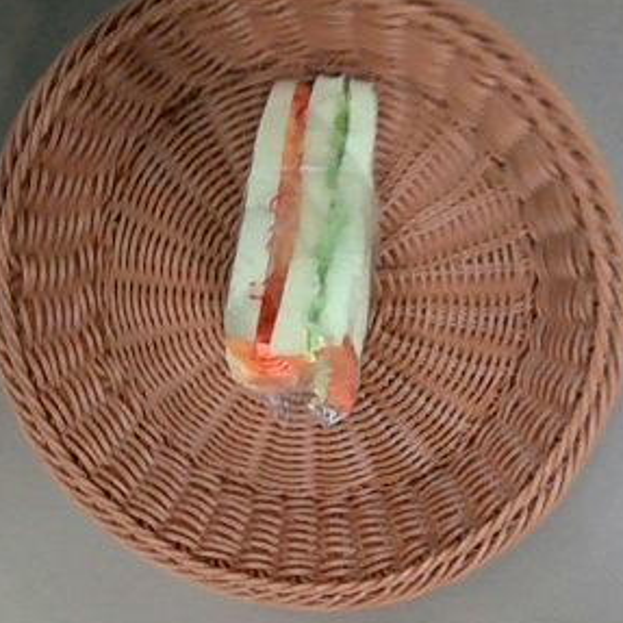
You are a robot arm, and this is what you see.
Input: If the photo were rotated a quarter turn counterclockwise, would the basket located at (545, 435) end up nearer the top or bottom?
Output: top
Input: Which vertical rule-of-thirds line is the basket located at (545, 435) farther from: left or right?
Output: left
